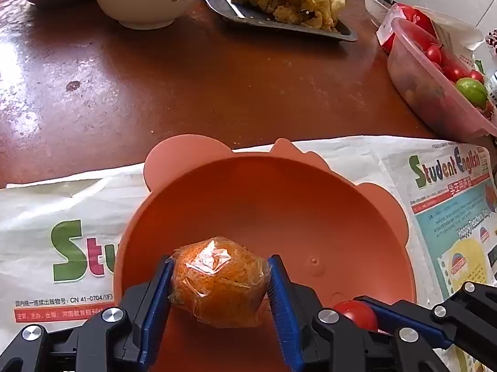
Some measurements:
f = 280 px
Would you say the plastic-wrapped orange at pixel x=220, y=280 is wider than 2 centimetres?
Yes.

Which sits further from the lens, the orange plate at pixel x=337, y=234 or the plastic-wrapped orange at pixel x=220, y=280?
orange plate

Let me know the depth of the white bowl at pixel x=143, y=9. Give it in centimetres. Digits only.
19.7

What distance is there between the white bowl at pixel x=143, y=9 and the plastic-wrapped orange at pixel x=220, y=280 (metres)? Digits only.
0.232

